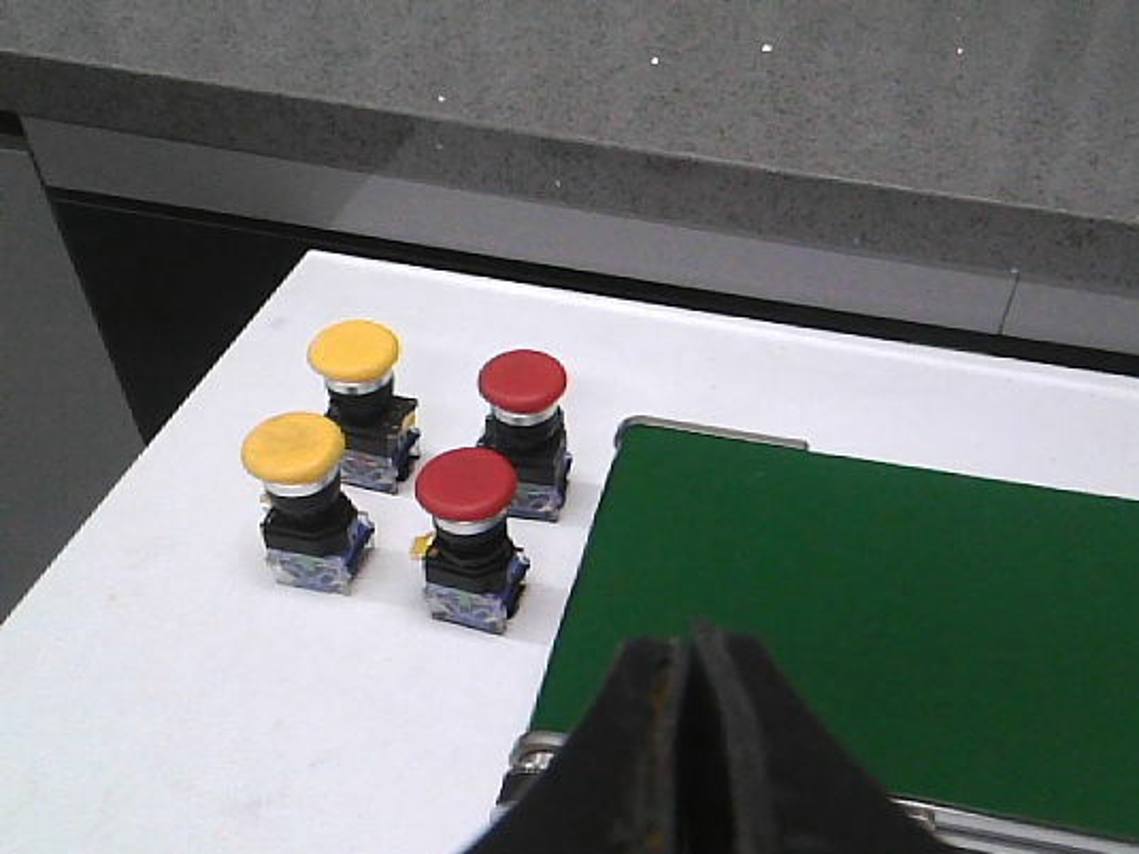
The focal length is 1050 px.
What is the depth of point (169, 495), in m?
0.487
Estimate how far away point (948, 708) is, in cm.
34.8
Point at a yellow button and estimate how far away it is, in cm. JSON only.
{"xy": [294, 448], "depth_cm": 40.6}
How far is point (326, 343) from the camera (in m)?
0.454
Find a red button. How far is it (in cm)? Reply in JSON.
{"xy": [522, 382], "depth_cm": 44.5}
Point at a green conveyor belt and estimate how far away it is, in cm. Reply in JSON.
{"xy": [1099, 665], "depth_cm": 36.4}
